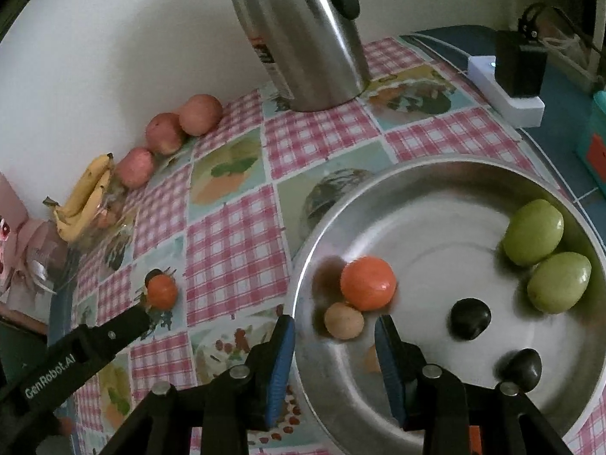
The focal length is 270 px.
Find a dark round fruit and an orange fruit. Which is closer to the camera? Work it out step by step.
Dark round fruit: pixel (469, 319), depth ≈ 14.3 cm
Orange fruit: pixel (368, 280), depth ≈ 16.3 cm
Depths: 14.3 < 16.3
Answer: dark round fruit
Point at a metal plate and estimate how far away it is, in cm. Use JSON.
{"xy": [435, 216], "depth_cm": 19.4}
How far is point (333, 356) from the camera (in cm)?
17.4
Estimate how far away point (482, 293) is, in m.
0.17
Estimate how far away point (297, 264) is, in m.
0.18
